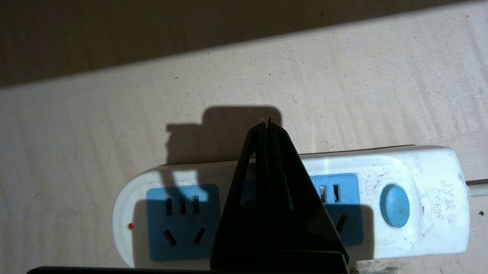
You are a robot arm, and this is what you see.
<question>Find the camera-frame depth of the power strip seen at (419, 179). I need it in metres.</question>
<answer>0.121 metres</answer>
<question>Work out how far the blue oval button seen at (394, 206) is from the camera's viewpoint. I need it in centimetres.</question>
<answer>11.9 centimetres</answer>
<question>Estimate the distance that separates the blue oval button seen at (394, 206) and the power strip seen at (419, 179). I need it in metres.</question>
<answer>0.019 metres</answer>
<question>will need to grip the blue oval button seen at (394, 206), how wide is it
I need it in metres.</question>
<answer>0.014 metres</answer>
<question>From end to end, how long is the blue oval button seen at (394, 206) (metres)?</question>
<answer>0.020 metres</answer>
